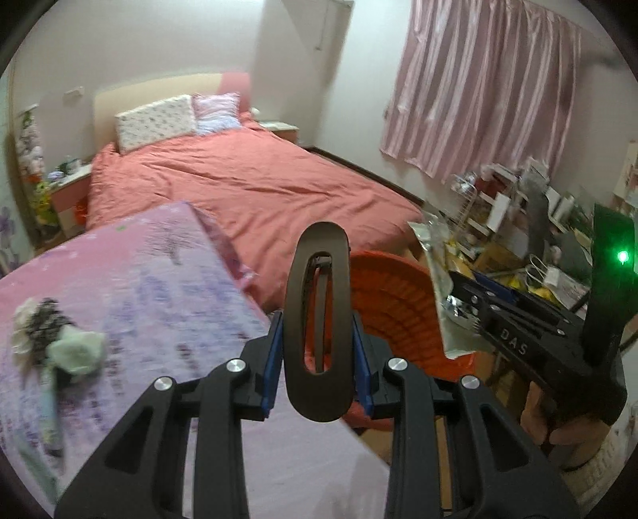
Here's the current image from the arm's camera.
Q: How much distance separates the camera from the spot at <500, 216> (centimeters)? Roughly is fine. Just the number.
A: 132
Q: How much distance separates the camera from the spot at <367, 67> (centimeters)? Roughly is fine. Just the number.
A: 204
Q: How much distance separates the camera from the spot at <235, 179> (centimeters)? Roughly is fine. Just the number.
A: 111
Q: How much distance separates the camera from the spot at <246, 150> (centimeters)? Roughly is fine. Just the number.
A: 145
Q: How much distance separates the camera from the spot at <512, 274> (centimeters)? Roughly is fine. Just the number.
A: 136
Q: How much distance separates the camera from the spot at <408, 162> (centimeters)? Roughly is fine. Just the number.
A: 219
